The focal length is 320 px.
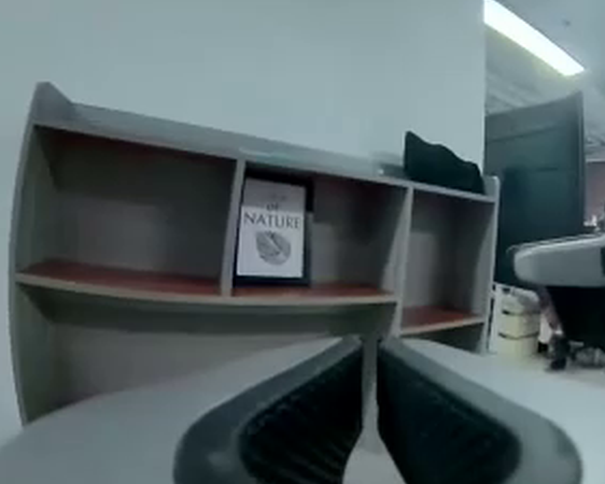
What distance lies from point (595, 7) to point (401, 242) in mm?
2553

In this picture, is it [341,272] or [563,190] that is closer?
[341,272]

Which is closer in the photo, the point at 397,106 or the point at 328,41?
the point at 328,41

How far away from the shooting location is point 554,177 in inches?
34.79

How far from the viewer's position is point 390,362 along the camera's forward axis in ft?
0.337

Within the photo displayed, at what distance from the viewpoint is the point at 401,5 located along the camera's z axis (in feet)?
2.155

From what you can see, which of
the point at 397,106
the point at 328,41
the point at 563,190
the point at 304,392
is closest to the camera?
the point at 304,392

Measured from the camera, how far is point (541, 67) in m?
2.257

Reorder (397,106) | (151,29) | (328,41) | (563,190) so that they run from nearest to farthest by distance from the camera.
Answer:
(151,29) → (328,41) → (397,106) → (563,190)

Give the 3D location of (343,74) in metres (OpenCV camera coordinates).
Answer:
(0.081, -0.364, 0.639)

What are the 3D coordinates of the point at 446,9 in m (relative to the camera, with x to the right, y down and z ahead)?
(0.390, -0.651, 0.701)

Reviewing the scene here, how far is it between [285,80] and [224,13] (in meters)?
0.185

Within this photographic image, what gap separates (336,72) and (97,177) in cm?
51.2

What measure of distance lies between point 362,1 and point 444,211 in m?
0.566

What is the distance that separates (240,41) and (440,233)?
2.082 feet

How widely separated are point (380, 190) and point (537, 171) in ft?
2.434

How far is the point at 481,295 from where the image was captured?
693mm

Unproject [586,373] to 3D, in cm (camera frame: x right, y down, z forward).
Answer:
(235.7, 126.9, 212.6)

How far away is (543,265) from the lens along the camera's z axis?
0.575ft

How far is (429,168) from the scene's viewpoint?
640mm

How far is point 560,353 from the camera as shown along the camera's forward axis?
2330mm

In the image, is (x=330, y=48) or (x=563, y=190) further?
(x=563, y=190)

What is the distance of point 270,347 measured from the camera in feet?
2.168
